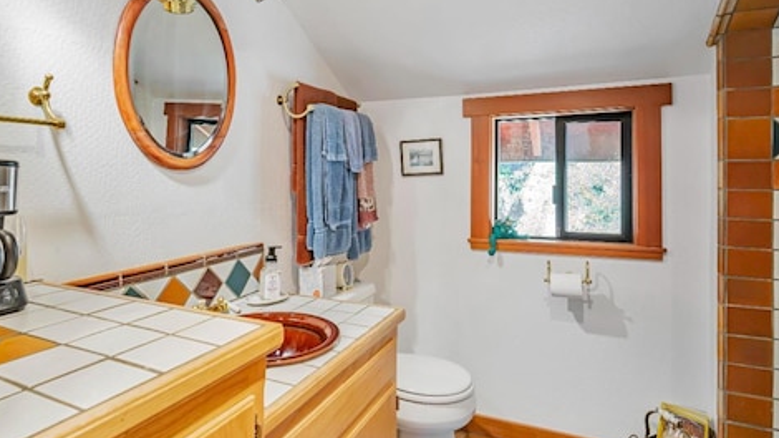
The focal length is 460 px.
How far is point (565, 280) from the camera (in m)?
2.119
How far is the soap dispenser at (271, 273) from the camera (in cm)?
158.8
